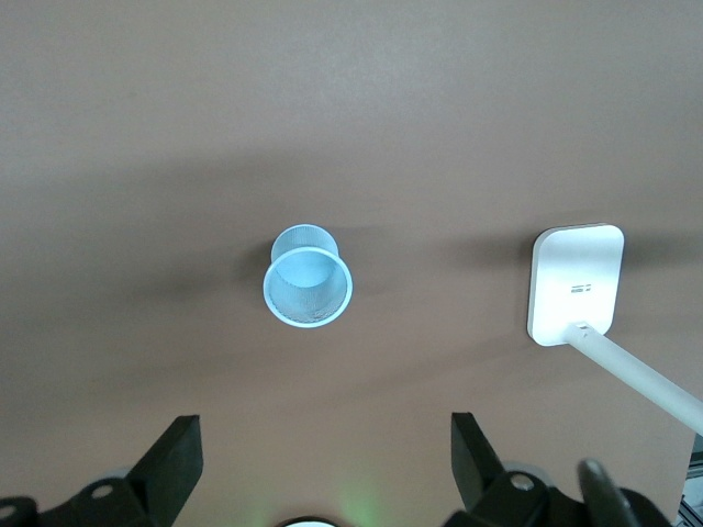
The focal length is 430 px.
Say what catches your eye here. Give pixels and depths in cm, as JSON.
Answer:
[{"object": "pale blue cup", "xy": [309, 288], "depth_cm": 52.6}]

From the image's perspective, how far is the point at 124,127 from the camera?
44.9cm

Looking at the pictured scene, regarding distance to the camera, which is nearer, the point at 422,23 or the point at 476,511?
the point at 476,511

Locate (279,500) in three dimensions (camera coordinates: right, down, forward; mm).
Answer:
(-115, 360, 647)

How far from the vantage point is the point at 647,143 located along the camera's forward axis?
0.526m

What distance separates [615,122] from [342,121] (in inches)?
13.15

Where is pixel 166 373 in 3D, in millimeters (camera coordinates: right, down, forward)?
(-245, 142, 551)

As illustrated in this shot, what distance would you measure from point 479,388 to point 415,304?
6.86 inches

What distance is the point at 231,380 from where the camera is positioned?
0.567m

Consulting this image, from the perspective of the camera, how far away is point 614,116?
0.510 metres

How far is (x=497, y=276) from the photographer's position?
563mm

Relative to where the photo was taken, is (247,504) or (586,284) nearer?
(586,284)

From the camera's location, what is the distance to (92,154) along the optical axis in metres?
0.454

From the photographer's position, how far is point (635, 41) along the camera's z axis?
483 millimetres

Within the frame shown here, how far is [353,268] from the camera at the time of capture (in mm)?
535

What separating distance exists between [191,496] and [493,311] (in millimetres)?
517

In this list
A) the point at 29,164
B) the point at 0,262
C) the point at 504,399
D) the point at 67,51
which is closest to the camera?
the point at 67,51

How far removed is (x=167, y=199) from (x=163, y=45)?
158 mm
